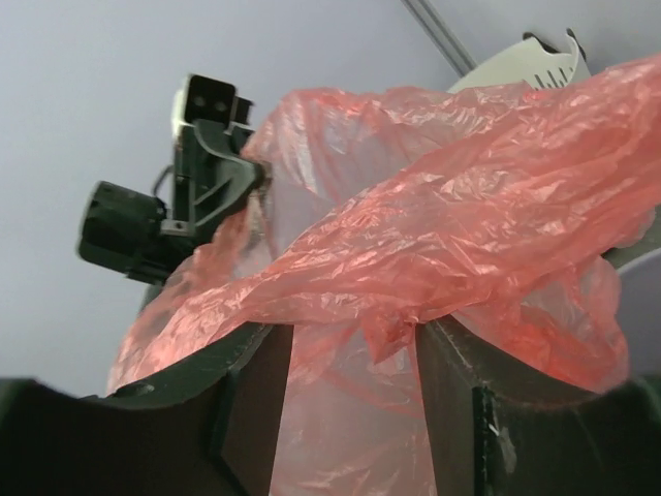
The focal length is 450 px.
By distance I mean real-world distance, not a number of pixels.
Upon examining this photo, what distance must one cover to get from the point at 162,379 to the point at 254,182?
0.665 ft

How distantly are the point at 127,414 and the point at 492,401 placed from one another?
0.05 m

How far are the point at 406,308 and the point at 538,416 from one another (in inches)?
3.10

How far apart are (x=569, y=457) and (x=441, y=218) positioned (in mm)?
100

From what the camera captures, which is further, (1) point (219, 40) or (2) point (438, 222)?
(1) point (219, 40)

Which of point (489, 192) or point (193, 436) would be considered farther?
point (489, 192)

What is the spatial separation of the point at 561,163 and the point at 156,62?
71.3cm

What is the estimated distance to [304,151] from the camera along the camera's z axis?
0.25m

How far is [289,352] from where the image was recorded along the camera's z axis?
137 mm

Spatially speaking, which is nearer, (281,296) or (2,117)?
(281,296)

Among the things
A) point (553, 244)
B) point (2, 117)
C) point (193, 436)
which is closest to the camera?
point (193, 436)

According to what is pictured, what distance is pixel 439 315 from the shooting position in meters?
0.12

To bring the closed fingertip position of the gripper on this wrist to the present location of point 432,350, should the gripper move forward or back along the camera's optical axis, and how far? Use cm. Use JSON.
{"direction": "back", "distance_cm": 4.1}

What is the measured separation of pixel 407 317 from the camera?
0.13 m

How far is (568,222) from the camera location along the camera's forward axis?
5.03 inches

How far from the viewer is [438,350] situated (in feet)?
0.34

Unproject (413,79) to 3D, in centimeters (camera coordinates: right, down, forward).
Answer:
(16.6, -33.5, 87.8)

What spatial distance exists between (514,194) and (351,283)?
0.06 metres

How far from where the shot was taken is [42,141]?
66.6cm

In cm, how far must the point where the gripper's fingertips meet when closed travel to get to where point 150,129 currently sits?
66.8

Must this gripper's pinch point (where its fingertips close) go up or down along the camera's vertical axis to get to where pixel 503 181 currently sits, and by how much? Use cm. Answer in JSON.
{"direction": "up", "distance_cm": 4.1}

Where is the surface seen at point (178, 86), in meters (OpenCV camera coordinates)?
(-0.239, -0.255, 0.722)

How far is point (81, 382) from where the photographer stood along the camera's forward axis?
2.382 ft

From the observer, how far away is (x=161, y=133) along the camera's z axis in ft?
2.37

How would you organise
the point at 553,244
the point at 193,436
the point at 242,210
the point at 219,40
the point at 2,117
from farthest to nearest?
the point at 219,40, the point at 2,117, the point at 242,210, the point at 553,244, the point at 193,436

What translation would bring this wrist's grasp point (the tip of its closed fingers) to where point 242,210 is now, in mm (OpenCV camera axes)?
(-63, -44, 143)

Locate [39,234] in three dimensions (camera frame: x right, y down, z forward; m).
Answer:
(-0.425, -0.020, 0.680)
